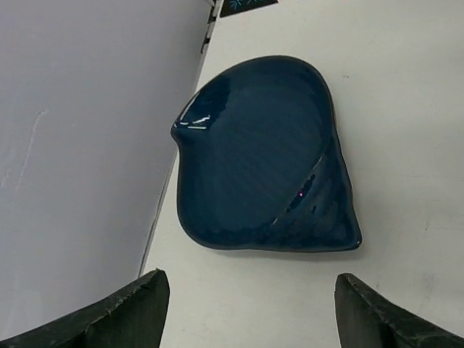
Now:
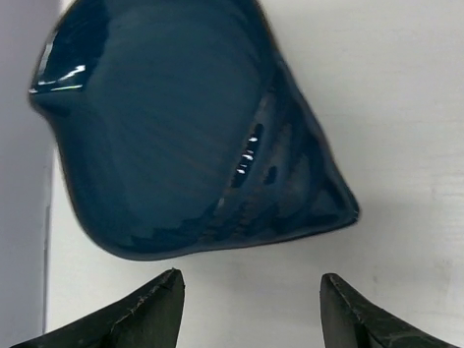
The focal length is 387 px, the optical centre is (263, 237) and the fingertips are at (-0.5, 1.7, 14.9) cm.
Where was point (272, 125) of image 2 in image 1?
[322, 176]
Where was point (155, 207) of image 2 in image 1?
[230, 216]
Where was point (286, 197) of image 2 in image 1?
[318, 224]
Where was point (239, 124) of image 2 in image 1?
[301, 171]
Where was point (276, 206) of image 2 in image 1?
[310, 229]
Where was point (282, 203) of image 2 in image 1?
[315, 228]
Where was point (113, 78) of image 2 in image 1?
[228, 126]
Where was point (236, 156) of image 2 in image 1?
[294, 192]
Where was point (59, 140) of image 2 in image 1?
[182, 159]
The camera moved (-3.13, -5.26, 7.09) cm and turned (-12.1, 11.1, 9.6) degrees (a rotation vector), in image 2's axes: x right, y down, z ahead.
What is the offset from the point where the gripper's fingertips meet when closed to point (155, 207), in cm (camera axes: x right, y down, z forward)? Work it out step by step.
In image 1: (230, 216)
Lens distortion: small
With the camera's turn undone = (230, 216) rotated by (12.1, -11.1, -9.6) degrees = (139, 142)
Parallax in y = 142 - 207 = -65 px
Pixels from centre = 142 - 237 = -95 px
Depth = (focal length * move down - pixels from centre * move ahead) / parallax = (387 * (-5.26) - (-95) * 7.09) / (-65) = (-2035.62 - (-673.55)) / (-65) = -1362.07 / (-65) = 21.0 cm
Right of the camera = (x - centre x) * depth / focal length = (155 - 263) * 21.0 / 387 = -5.9 cm
Down from the camera = (y - centre y) * depth / focal length = (207 - 237) * 21.0 / 387 = -1.6 cm
From the fingertips = (right, down, depth) - fingertips = (-5.9, -1.6, 21.0) - (-0.5, 1.7, 14.9) = (-5.4, -3.3, 6.1) cm
Would the fingertips close on that exact spot? no
